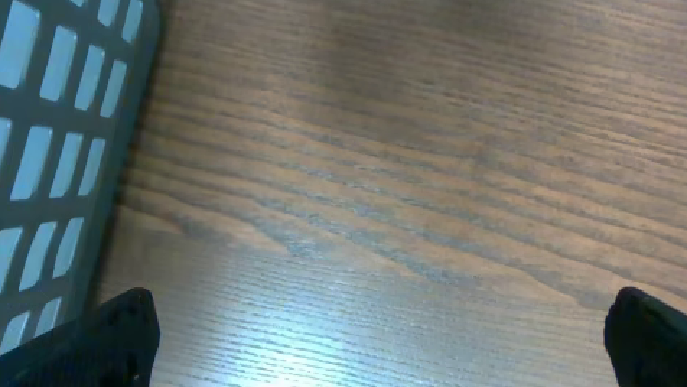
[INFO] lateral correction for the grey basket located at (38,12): Left
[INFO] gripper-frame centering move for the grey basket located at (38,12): Left by 0.109 m, up by 0.046 m
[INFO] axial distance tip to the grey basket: 0.082 m
